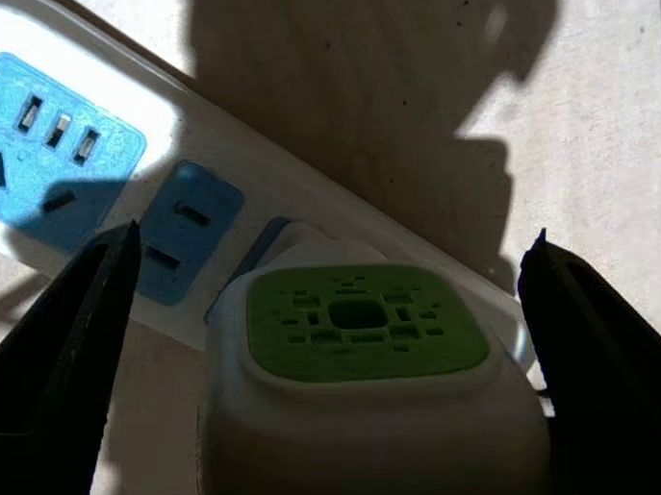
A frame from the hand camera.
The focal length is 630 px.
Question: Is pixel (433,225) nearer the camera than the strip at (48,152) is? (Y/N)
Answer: N

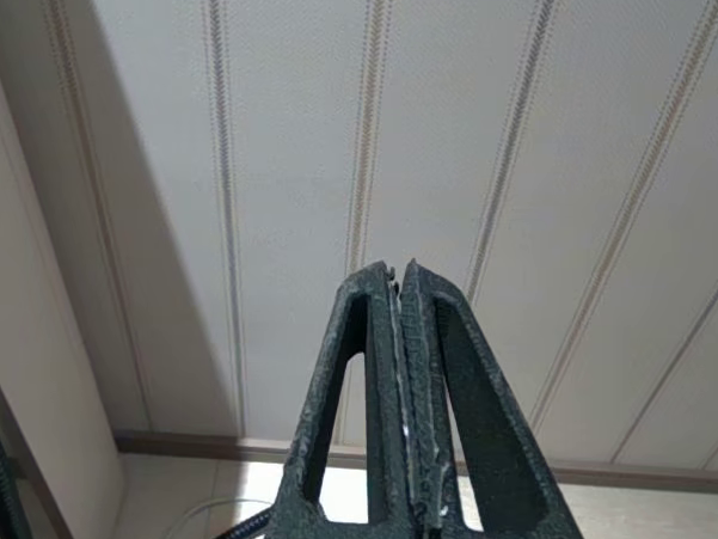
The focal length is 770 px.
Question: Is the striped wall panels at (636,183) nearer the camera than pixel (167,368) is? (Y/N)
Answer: Y

